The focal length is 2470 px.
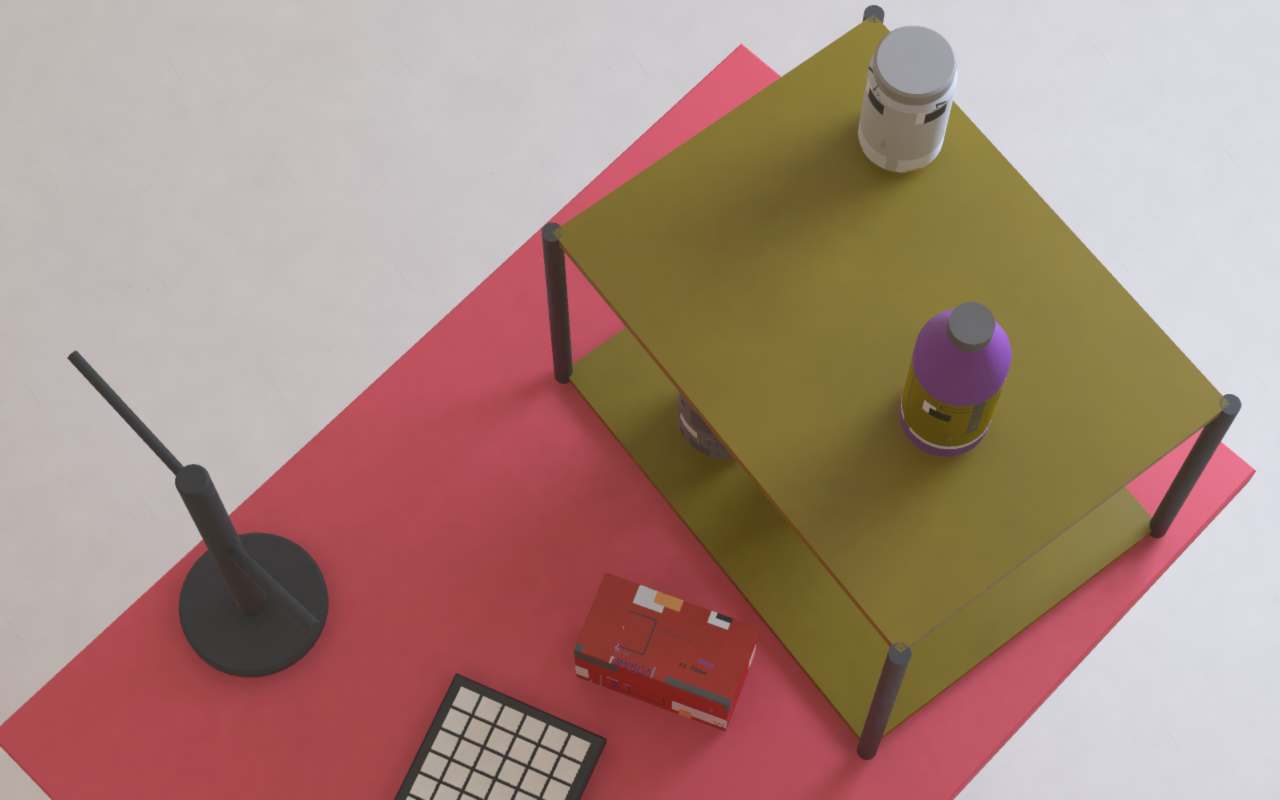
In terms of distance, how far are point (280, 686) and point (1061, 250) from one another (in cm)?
69.6

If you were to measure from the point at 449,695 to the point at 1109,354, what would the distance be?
577mm

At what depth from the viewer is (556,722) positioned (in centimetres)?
192.6

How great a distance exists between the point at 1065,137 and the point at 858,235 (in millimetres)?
1468

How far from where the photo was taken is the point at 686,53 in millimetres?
3243

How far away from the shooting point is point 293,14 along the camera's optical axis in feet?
10.716

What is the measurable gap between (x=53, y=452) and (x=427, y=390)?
1.132m

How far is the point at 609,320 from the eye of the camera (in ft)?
6.789

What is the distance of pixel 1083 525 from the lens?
199.0 centimetres

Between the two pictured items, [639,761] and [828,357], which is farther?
[639,761]

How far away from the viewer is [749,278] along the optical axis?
70.25 inches

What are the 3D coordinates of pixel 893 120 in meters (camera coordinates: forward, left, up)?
(1.742, -0.179, 0.197)

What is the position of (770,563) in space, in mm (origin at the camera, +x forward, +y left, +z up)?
(1979, -104, -131)

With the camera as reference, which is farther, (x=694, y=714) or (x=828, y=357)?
(x=694, y=714)

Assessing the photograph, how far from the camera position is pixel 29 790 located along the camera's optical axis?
2878 mm

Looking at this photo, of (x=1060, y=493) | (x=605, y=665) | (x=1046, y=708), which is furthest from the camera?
(x=1046, y=708)

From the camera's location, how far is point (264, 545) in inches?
78.00
